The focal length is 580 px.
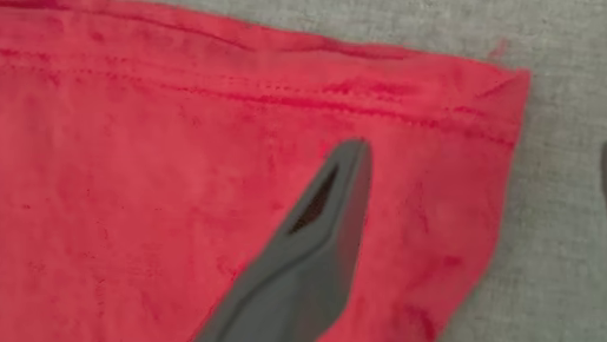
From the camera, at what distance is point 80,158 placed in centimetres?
16.5

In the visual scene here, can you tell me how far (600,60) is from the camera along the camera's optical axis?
126mm

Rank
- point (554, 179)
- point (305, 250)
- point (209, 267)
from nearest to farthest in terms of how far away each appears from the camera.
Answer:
point (305, 250) → point (554, 179) → point (209, 267)

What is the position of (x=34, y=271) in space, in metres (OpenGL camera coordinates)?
(-0.063, -0.024, -0.164)

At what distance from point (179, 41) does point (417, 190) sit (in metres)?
0.074

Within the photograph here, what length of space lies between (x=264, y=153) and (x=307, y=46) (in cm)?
2.9

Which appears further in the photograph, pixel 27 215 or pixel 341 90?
pixel 27 215

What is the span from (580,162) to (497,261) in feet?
0.099

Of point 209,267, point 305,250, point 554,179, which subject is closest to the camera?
point 305,250

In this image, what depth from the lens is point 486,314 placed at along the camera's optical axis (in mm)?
127

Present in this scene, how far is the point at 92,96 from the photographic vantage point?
167 millimetres

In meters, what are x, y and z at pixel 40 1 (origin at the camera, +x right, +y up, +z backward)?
(-0.068, 0.046, -0.174)

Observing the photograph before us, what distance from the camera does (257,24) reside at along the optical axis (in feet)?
0.515

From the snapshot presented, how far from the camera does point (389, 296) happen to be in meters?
0.135

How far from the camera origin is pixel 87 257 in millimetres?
160

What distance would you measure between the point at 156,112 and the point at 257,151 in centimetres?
2.8

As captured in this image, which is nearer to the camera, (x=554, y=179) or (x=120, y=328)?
(x=554, y=179)

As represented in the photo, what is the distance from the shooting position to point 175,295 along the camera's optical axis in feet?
0.501

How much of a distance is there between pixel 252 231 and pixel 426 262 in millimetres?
43

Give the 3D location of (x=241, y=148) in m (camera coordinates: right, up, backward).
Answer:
(-0.015, 0.006, -0.153)

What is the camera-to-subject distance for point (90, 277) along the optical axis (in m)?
0.159

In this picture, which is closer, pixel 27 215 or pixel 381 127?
pixel 381 127

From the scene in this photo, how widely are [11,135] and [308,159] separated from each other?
0.260 feet
